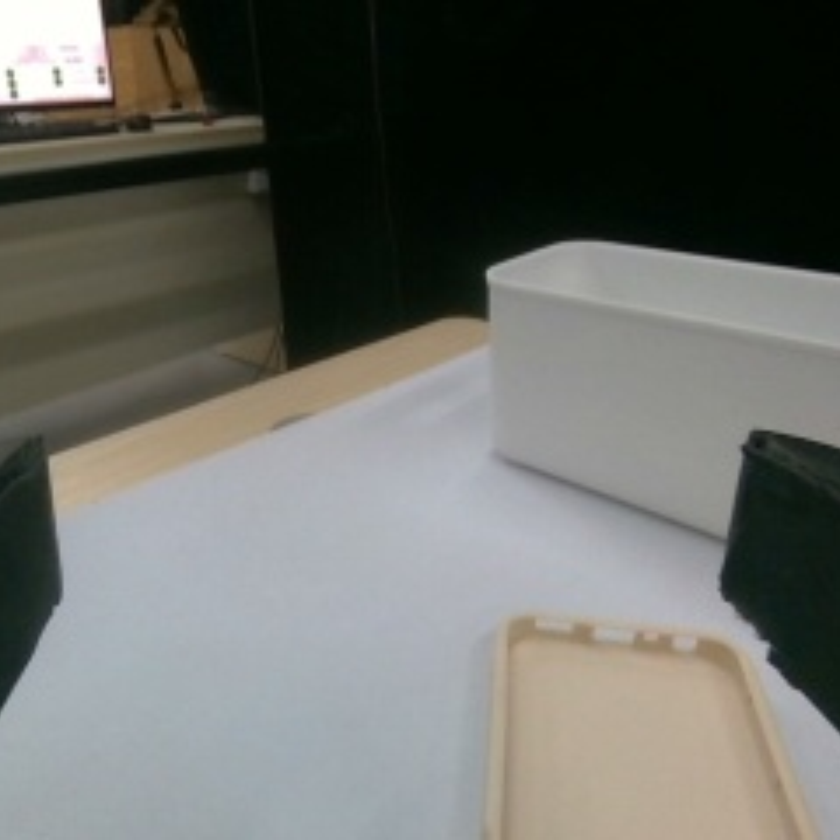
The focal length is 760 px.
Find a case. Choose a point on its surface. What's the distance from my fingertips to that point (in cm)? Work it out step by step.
Where the fingertips would meet: pixel (380, 471), depth ≈ 11.4 cm
Case: pixel (631, 736), depth ≈ 22.9 cm
Forward = object depth − fingertip depth = 22.9 − 11.4 = 11.5 cm
Right of the fingertips ≈ 8.6 cm
Down from the fingertips ≈ 8.8 cm
Distance = √(forward² + right² + down²) = √(11.5² + 8.6² + 8.8²) = 16.8 cm
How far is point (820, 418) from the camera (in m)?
0.27
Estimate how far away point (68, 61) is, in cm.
160.1
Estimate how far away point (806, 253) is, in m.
0.83
